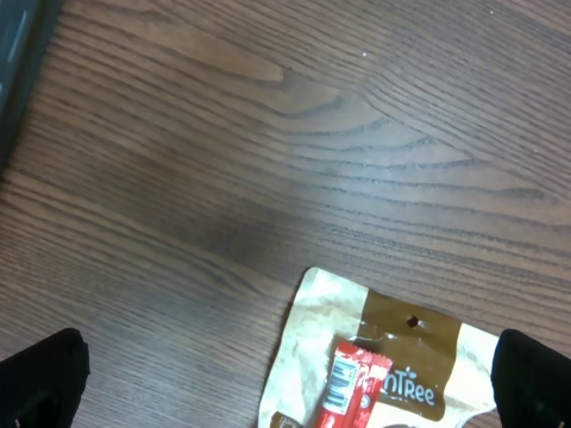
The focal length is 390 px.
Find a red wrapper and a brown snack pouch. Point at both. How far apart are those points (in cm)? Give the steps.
Red wrapper: pixel (361, 367), depth ≈ 22.8 cm
Brown snack pouch: pixel (440, 350), depth ≈ 25.1 cm
Offset across the image ≈ 5.7 cm
Depth offset = 25.1 − 22.8 = 2.3 cm
Distance = √(offset across the image² + depth offset²) = √(5.7² + 2.3²) = 6.1 cm
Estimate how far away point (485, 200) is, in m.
0.250
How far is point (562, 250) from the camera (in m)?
0.257
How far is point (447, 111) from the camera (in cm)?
24.1
